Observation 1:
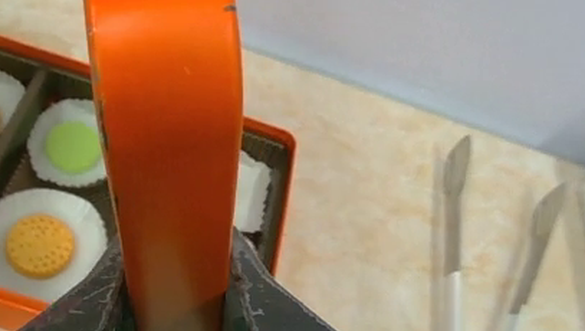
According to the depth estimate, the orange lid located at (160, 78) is 7 cm from the camera.
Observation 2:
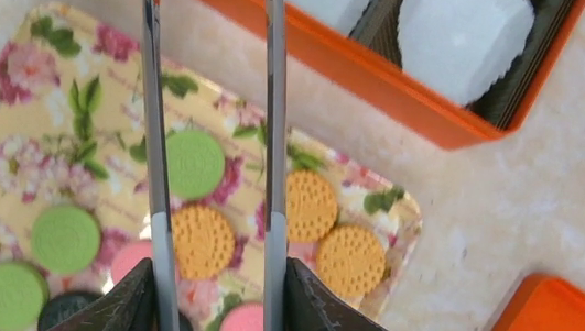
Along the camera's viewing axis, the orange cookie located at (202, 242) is 30 cm out.
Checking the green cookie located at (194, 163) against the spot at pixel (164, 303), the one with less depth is the spot at pixel (164, 303).
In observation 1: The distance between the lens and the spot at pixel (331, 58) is 65 cm.
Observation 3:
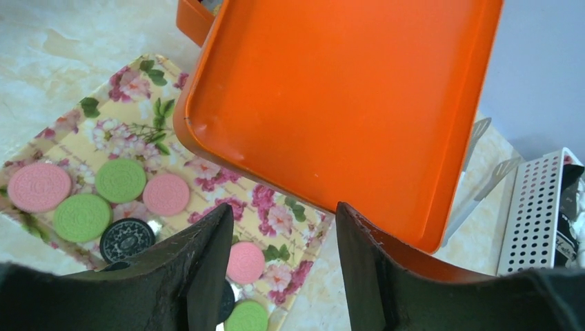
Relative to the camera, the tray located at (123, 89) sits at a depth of 32 cm.
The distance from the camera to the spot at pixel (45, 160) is 27 cm.
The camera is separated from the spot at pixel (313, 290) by 36 cm.
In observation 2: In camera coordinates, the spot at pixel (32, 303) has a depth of 28 cm.
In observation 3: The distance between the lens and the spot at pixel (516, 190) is 58 cm.
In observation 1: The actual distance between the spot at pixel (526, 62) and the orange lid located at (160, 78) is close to 62 cm.
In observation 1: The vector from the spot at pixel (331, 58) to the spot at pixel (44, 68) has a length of 30 cm.
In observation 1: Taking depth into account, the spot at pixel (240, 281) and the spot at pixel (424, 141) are 56 cm apart.
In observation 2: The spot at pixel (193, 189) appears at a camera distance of 30 cm.
